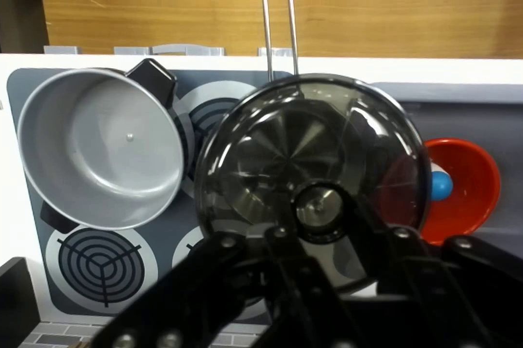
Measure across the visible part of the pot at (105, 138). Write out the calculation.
Actual span ≈ 13.0 cm
Opposite edges: (22, 160), (193, 135)
Apparent span = sqrt((193 - 22)^2 + (160 - 135)^2) = 173 px
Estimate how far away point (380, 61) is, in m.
0.281
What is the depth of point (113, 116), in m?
0.312
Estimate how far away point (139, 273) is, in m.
0.369
